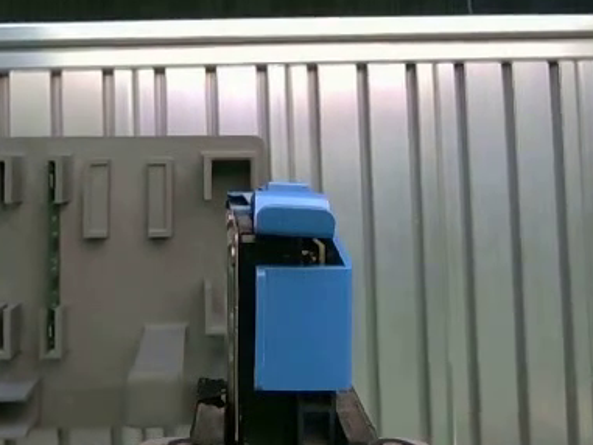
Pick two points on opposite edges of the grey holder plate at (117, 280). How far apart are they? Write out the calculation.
Physical size: about 21.4 cm
Opposite edges: (126, 137), (126, 425)
Apparent size = 425 - 137 = 288 px
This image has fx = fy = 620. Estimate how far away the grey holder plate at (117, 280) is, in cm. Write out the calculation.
Distance = focal length * physical size / apparent size = 620 * 21.4 / 288 = 46.1 cm
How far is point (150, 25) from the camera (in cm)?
47.5
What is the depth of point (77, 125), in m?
0.467
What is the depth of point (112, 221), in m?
0.457
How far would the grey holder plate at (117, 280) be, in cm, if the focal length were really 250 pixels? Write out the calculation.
Distance = focal length * physical size / apparent size = 250 * 21.4 / 288 = 18.6 cm
